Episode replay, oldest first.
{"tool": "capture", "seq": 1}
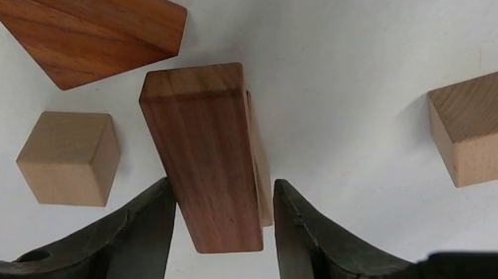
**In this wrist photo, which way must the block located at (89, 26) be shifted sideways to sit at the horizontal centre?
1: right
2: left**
1

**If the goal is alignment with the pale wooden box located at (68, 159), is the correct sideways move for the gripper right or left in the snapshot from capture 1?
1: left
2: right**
1

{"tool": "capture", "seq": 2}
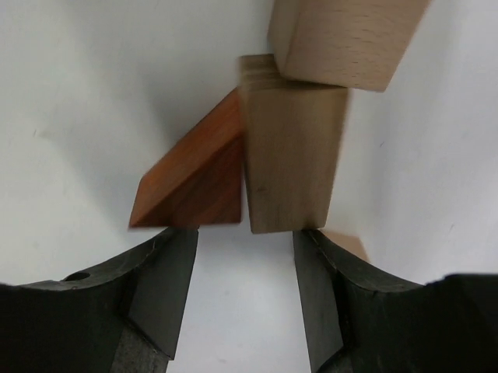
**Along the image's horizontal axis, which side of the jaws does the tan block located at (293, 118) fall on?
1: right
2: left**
1

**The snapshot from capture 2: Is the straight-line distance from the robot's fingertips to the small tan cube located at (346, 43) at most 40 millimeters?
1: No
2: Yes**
1

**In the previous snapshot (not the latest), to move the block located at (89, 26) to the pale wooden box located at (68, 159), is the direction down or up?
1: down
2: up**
1

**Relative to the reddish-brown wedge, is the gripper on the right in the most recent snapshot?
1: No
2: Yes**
2

